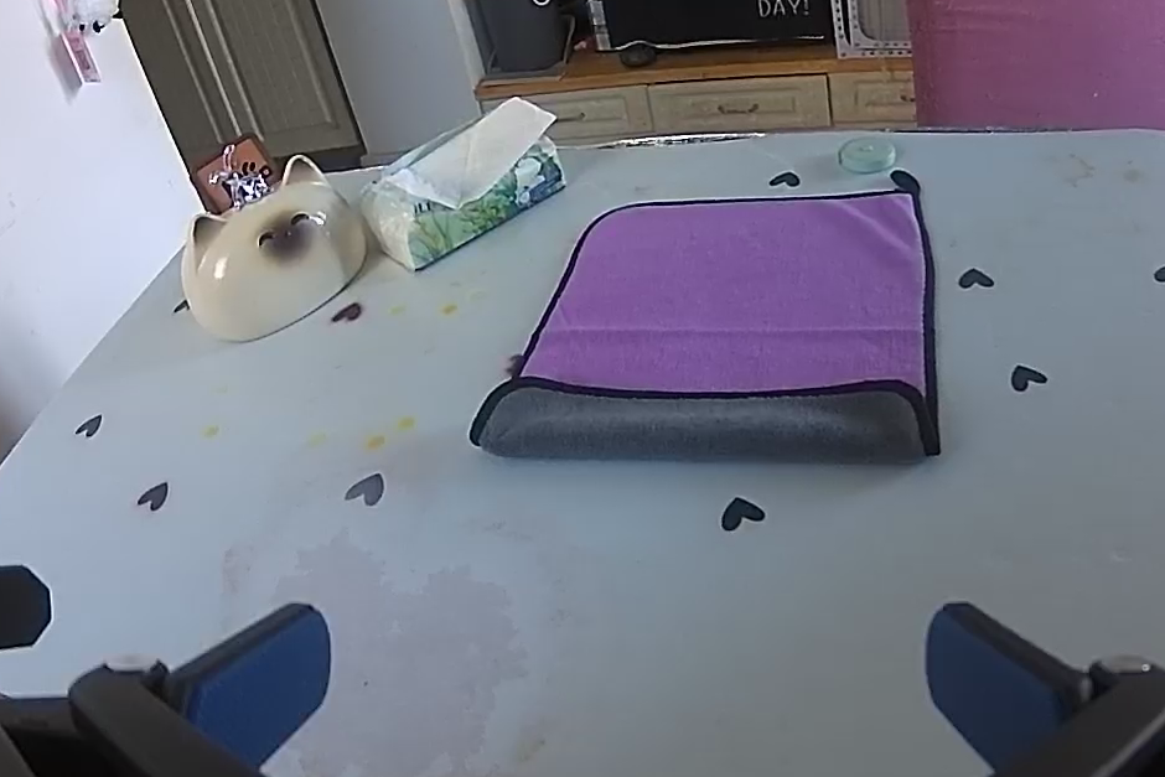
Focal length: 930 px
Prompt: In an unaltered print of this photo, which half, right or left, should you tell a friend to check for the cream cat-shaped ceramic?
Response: Left

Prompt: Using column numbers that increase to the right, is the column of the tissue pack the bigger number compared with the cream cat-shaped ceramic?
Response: Yes

